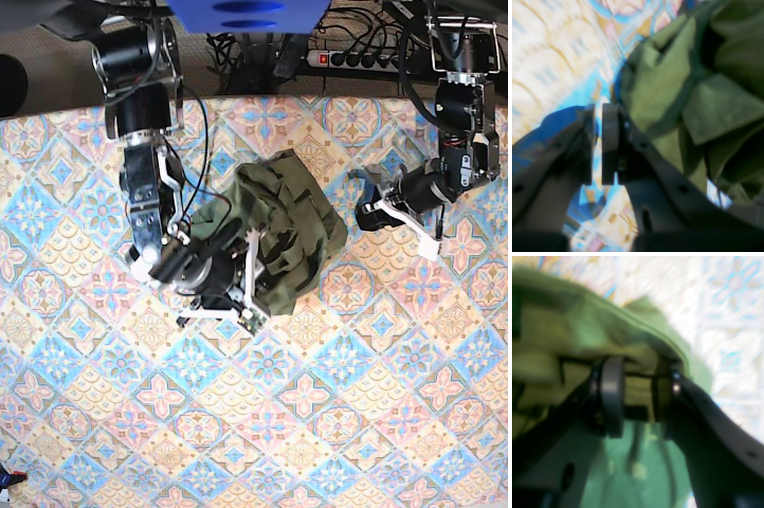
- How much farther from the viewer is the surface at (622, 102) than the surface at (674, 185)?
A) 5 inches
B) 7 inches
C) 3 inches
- C
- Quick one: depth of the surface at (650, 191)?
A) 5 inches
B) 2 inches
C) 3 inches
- C
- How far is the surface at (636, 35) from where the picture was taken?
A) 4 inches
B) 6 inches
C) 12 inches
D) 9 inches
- B
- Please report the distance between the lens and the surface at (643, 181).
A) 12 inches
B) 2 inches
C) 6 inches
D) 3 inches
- D
